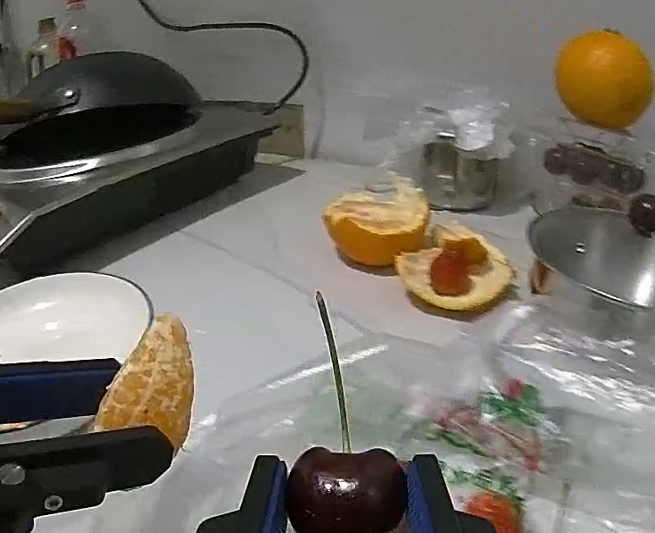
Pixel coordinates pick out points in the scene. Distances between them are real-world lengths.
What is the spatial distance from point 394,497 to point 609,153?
1.453ft

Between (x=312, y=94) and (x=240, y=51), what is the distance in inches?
5.33

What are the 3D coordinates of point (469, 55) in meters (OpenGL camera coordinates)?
(0.168, 0.257, -0.613)

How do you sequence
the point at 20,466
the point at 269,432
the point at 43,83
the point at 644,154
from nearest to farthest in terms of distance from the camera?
the point at 20,466 < the point at 269,432 < the point at 644,154 < the point at 43,83

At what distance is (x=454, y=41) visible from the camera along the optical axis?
615mm

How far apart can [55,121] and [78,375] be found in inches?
21.11

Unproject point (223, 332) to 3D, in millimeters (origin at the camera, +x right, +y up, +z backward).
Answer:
(-76, -47, -392)

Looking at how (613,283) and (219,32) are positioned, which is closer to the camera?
(613,283)

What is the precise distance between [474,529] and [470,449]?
7.04 inches

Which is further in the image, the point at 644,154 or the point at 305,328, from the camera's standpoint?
the point at 644,154

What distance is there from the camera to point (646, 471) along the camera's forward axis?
0.213m

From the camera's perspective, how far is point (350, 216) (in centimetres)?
46.4

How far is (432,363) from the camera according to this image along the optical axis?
26.0cm

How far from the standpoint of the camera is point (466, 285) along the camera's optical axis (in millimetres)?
413

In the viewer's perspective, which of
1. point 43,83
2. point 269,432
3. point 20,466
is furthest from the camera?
point 43,83

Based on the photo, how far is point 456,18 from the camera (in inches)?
23.68

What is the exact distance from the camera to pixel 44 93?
1.934 feet

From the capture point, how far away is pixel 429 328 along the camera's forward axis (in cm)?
39.0

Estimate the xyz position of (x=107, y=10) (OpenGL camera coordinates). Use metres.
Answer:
(-0.393, 0.469, -0.859)

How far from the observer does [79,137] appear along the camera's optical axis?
568 millimetres

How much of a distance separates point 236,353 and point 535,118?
35.1 centimetres

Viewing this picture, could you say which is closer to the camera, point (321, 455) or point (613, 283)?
point (321, 455)

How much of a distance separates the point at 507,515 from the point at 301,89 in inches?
25.78
